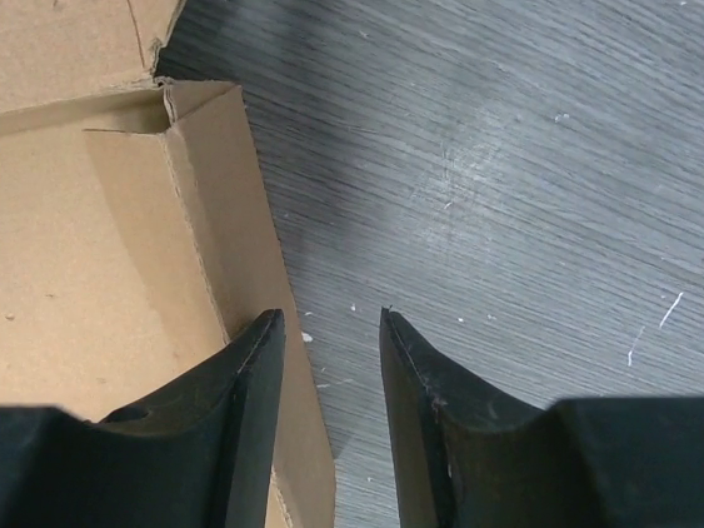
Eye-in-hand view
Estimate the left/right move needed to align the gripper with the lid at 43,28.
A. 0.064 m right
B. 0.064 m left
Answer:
B
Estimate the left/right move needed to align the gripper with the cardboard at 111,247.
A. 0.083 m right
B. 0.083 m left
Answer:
B
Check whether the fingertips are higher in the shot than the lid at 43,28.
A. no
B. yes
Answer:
A
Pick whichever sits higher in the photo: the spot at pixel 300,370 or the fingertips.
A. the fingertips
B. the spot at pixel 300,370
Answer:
A
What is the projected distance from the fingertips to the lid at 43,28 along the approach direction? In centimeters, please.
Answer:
2.8 cm.
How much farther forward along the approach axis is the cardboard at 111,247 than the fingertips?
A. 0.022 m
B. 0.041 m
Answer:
B
